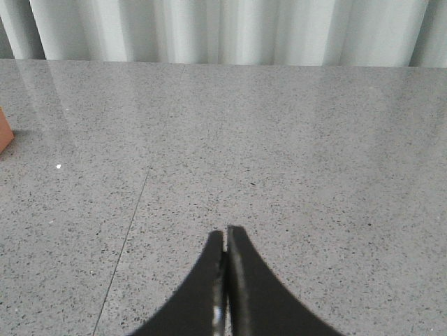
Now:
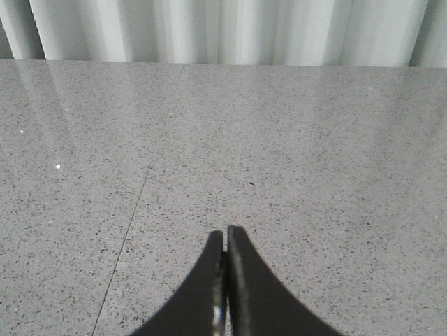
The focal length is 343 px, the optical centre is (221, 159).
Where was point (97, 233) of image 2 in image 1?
[98, 233]
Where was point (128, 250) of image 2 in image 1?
[128, 251]
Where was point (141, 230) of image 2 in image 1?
[142, 231]
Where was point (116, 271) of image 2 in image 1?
[116, 271]
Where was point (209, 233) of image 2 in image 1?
[209, 233]
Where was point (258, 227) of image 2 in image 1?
[259, 228]
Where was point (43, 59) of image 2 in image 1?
[43, 58]
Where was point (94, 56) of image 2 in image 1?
[95, 56]
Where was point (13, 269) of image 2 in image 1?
[14, 269]
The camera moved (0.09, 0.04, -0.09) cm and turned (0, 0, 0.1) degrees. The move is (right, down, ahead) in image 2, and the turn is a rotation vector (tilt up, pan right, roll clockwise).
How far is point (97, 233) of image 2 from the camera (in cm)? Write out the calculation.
In image 1: (98, 233)
Lens distortion: small
Without the rotation = (98, 233) rotated by (0, 0, -0.1) degrees = (98, 233)
Disparity in x = 98 − 97 = 1 px, too small to triangulate
Depth by eye ≈ 33.5 cm
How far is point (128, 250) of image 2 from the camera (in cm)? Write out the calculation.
In image 1: (128, 251)
Lens distortion: small
Without the rotation = (128, 251) rotated by (0, 0, -0.1) degrees = (128, 251)
Disparity in y = 251 − 250 = 1 px, too small to triangulate
Depth by eye ≈ 31.8 cm
